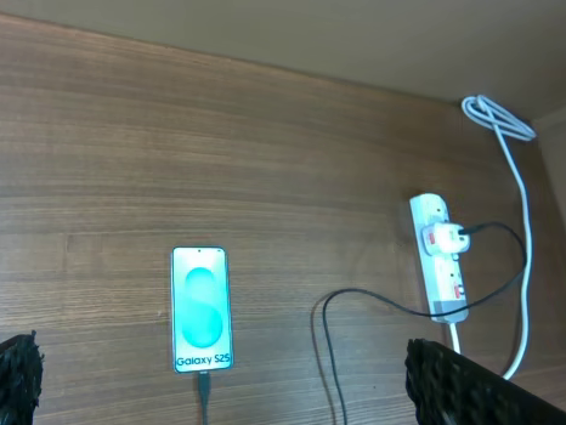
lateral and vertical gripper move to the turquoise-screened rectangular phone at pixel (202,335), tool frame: left 0.035 m and down 0.255 m
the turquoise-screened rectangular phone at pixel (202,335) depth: 0.463 m
